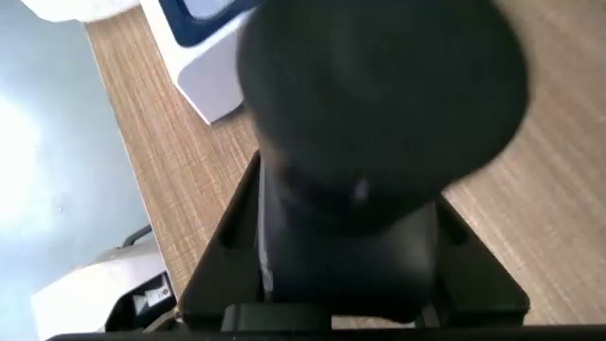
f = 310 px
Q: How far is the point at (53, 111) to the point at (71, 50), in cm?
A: 27.1 cm.
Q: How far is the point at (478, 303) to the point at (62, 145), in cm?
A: 137.7 cm.
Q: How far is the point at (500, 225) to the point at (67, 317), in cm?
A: 93.3 cm.
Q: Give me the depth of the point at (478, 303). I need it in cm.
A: 6.6 cm.
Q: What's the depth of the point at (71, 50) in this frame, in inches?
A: 49.5 in.
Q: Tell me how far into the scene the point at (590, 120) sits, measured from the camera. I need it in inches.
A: 6.1 in.
